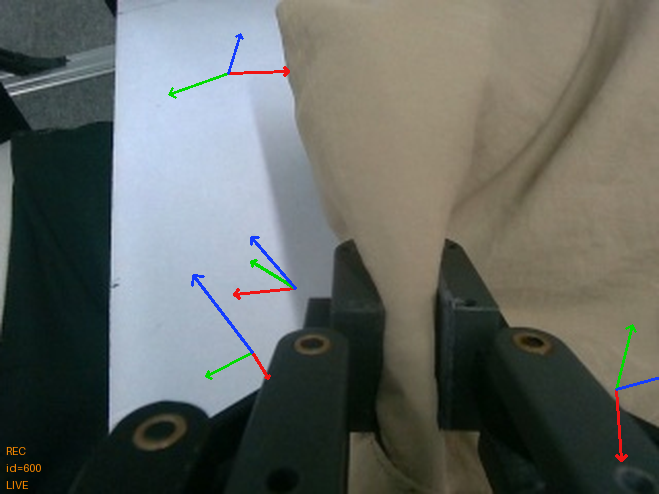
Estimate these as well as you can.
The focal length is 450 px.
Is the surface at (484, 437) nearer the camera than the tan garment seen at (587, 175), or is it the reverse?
The surface at (484, 437).
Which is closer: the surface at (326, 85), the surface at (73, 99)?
The surface at (326, 85).
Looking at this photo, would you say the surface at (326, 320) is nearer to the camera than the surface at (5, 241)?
Yes.
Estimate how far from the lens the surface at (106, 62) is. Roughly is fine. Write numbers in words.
One hundred eighteen centimetres.
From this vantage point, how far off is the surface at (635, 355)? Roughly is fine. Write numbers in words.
Ten centimetres.
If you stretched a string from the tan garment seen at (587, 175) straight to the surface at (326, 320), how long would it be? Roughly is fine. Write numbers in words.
Eight centimetres.
